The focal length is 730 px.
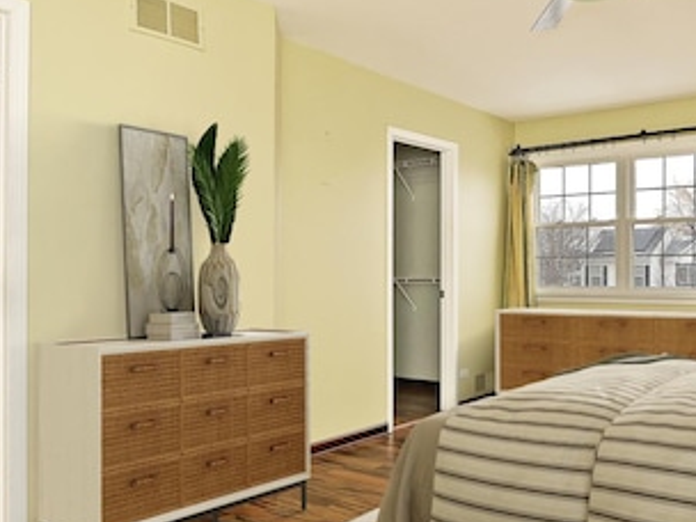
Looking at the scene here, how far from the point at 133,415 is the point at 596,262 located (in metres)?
4.10

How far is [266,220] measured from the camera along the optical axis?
3.95m

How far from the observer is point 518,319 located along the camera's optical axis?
570 cm

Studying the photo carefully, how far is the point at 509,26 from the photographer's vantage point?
13.1ft

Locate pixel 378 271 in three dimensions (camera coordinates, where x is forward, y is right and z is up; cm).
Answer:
(511, 24, -7)

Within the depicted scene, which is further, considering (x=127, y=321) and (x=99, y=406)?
(x=127, y=321)

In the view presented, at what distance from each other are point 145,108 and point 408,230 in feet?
11.5

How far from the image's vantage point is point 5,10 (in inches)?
120

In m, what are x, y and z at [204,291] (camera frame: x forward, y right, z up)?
(3.30, -0.58, -0.14)

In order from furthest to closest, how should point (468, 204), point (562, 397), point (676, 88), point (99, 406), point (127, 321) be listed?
point (468, 204)
point (676, 88)
point (127, 321)
point (99, 406)
point (562, 397)

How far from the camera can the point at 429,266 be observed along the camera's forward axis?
6.39 m

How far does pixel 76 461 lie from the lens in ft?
9.50

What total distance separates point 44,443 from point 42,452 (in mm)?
39

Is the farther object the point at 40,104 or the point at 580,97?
the point at 580,97

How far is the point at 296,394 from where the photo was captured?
11.5ft

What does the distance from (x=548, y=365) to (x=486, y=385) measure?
718 mm

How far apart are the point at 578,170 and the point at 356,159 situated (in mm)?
2148

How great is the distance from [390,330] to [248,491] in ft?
6.99

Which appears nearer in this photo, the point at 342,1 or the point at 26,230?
the point at 26,230

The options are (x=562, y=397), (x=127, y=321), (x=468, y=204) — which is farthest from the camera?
(x=468, y=204)

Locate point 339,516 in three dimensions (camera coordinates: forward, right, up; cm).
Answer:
(337, -2, -117)

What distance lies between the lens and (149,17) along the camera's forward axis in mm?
3477

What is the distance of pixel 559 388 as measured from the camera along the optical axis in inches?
92.6
